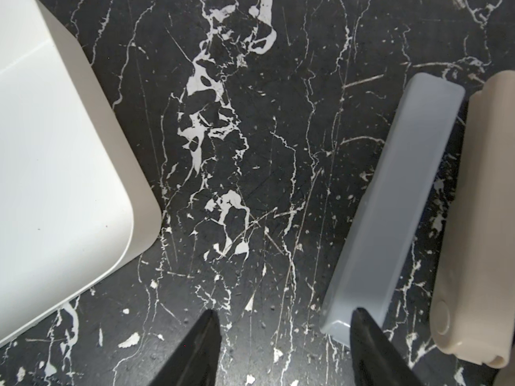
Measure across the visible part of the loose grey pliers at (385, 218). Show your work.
True size ≈ 13.9 cm
Edge pixels: (341, 343), (437, 77)
Apparent size = √((437 − 341)² + (343 − 77)²) = 283 px
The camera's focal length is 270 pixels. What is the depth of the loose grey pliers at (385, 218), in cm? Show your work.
Distance = focal length × true size / apparent size = 270 × 13.9 / 283 = 13.3 cm
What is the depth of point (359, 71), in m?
0.182
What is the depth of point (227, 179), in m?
0.180
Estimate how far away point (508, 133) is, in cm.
13.5
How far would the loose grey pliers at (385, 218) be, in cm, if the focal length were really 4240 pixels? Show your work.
Distance = focal length × true size / apparent size = 4240 × 13.9 / 283 = 208.3 cm
